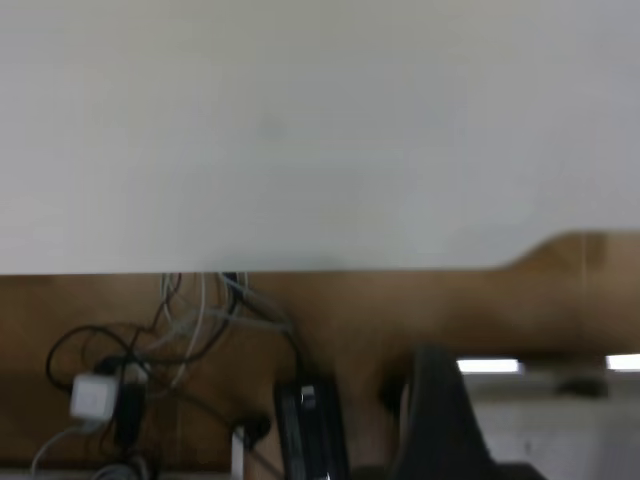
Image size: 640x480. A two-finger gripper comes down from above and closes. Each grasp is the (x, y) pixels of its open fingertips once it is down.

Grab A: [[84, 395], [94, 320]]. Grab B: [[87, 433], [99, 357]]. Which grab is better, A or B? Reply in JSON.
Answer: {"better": "B", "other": "finger_hits_object"}

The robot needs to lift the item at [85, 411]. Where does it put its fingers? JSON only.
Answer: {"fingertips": [[89, 434], [108, 359]]}

